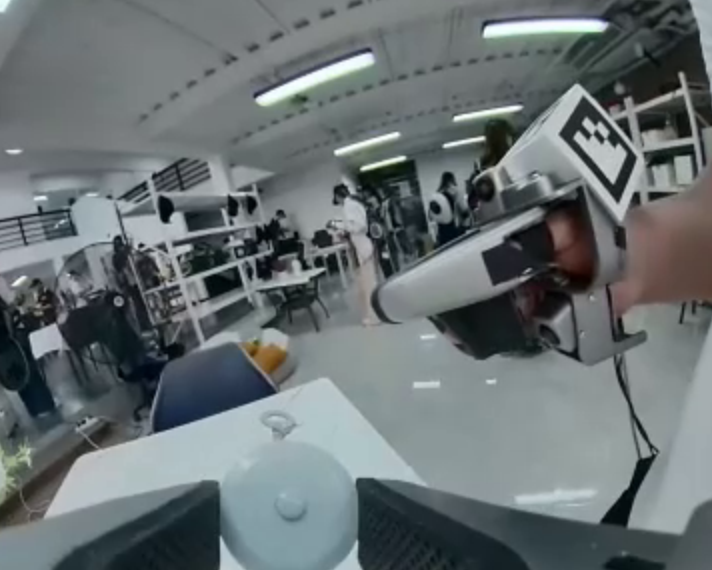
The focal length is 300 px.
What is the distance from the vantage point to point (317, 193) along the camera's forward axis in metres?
5.08

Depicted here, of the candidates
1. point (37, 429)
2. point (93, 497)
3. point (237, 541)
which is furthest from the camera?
point (37, 429)

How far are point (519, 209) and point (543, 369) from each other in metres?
2.23

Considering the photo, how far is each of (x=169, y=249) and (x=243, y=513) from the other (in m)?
2.85

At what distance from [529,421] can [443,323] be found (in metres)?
1.77

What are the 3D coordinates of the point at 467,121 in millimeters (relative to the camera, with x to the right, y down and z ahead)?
(2082, -2984, 5363)

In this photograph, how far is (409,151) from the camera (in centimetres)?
546.4

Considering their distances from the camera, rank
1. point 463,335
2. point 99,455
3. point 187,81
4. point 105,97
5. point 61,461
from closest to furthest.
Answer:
1. point 463,335
2. point 99,455
3. point 61,461
4. point 105,97
5. point 187,81

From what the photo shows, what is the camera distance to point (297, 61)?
273.9 centimetres

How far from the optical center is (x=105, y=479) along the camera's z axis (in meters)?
0.41

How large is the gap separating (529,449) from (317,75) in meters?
3.23

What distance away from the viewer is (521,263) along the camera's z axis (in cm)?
16.8

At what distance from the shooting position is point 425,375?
2.19m

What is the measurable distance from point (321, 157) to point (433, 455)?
4.86 m

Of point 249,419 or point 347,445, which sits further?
point 249,419

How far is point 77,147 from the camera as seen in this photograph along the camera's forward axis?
2048mm

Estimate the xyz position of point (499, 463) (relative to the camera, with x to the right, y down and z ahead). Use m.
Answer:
(0.736, 0.828, 1.306)

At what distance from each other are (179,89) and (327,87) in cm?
186.9

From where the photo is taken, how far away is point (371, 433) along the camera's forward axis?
1.679 feet

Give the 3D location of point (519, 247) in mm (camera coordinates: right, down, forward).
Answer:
(92, -23, 169)

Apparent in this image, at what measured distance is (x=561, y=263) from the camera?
0.577 feet

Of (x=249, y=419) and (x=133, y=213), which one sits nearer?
(x=249, y=419)

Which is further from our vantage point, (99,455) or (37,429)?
(37,429)
